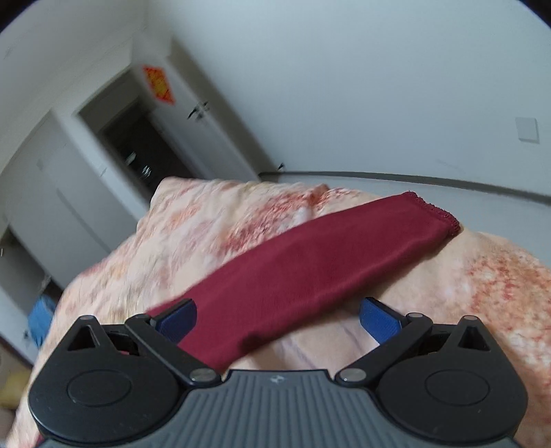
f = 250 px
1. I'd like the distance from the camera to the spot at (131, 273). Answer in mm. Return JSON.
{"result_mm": 537}
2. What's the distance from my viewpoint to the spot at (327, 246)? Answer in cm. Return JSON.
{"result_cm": 17.8}
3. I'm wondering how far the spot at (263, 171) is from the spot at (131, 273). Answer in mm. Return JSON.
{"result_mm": 2375}
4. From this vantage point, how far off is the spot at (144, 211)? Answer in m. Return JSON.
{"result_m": 2.508}
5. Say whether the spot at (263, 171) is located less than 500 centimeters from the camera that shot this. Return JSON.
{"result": true}
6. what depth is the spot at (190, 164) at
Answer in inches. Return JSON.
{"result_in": 156.8}
